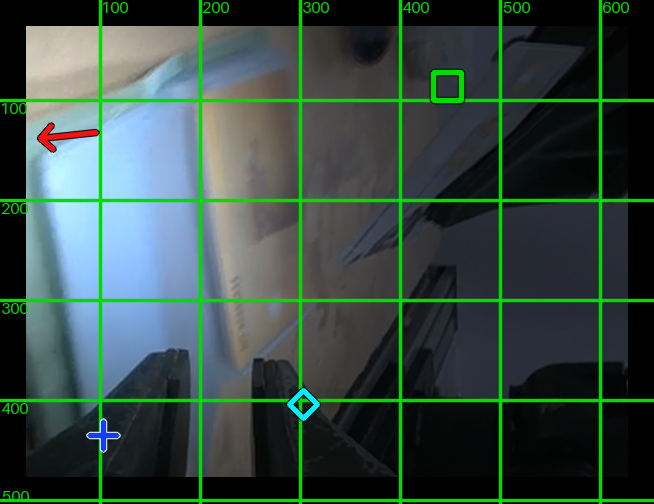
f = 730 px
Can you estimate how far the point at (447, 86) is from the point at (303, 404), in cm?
65.7

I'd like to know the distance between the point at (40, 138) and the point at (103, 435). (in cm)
7.3

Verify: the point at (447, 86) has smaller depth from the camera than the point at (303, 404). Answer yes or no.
no

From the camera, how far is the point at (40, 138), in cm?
14.2

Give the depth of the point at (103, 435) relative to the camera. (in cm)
9.4

